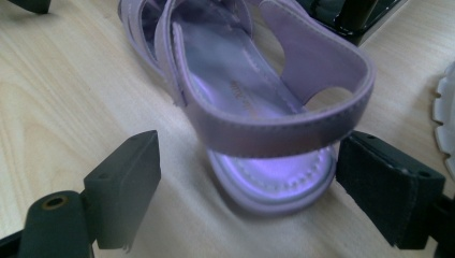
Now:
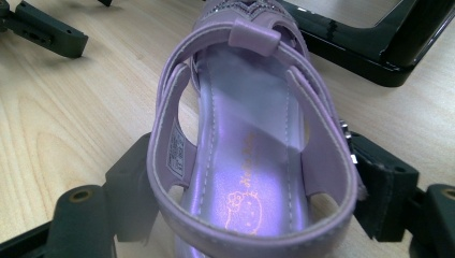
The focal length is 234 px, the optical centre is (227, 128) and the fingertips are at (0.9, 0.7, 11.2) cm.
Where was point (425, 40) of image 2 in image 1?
[372, 4]
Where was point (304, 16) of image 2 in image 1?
out of view
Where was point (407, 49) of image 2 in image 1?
[356, 14]
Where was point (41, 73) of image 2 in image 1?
[6, 27]
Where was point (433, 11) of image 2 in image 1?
out of view
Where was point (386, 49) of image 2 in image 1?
[339, 15]
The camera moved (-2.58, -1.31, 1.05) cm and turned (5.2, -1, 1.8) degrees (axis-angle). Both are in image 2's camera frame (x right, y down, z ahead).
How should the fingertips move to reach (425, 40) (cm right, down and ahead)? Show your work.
In image 1: (372, 4)
Lens distortion: small
Without the rotation = (372, 4) rotated by (-5.2, 1, -1.8) degrees = (368, 25)
Parallax in x = 368 - 425 = -57 px
Pixels from centre = 368 - 227 = 141 px
Depth = (focal length * move right - pixels from centre * move ahead) / parallax = (234 * (-2.58) - 141 * 1.05) / (-57) = (-603.72 - 148.05) / (-57) = -751.77 / (-57) = 13.2 cm
Right of the camera = (x - centre x) * depth / focal length = (425 - 227) * 13.2 / 234 = 11.2 cm
Down from the camera = (y - centre y) * depth / focal length = (40 - 128) * 13.2 / 234 = -5.0 cm
From the fingertips = (right, down, depth) - fingertips = (11.2, -5.0, 13.2) - (0.9, 0.7, 11.2) = (10.3, -5.7, 2.0) cm
Would the fingertips close on that exact spot? no
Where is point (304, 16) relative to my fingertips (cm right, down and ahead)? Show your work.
In image 1: out of view, so can't triangulate
Estimated depth ≈ 17.8 cm
Right of the camera = (x - centre x) * depth / focal length = (304 - 227) * 17.8 / 234 = 5.9 cm
Down from the camera = (y - centre y) * depth / focal length = (16 - 128) * 17.8 / 234 = -8.5 cm
From the fingertips = (right, down, depth) - fingertips = (5.9, -8.5, 17.8) - (0.9, 0.7, 11.2) = (5.0, -9.2, 6.6) cm
Would the fingertips close on that exact spot? no
